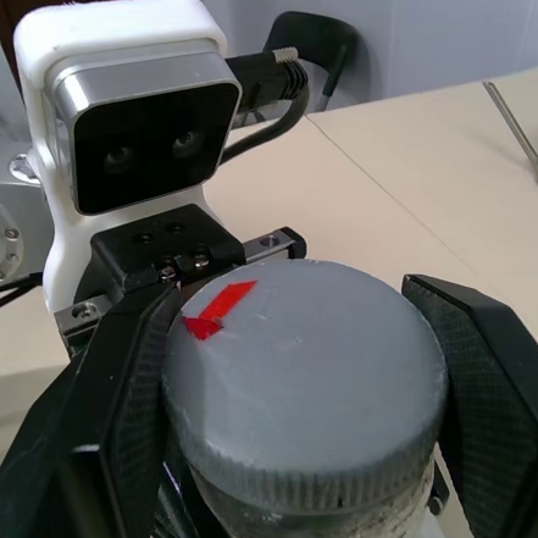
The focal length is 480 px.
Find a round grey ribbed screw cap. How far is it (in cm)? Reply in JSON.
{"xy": [300, 381], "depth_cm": 7.3}
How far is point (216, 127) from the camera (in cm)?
12.0
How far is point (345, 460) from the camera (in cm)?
6.4
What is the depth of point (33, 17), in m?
0.099
